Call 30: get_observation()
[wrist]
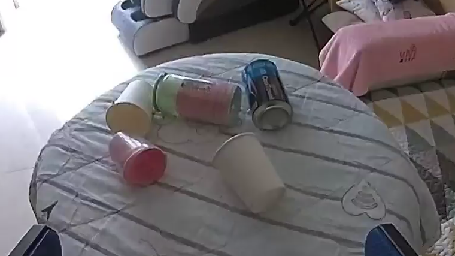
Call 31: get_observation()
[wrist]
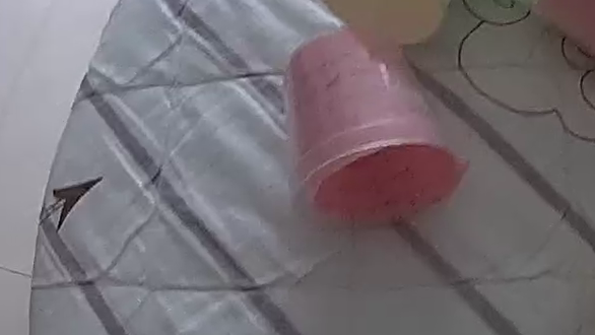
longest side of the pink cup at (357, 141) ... 0.086 m
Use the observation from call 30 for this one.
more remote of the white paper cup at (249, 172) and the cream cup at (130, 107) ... the cream cup
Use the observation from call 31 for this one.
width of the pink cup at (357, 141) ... 0.055 m
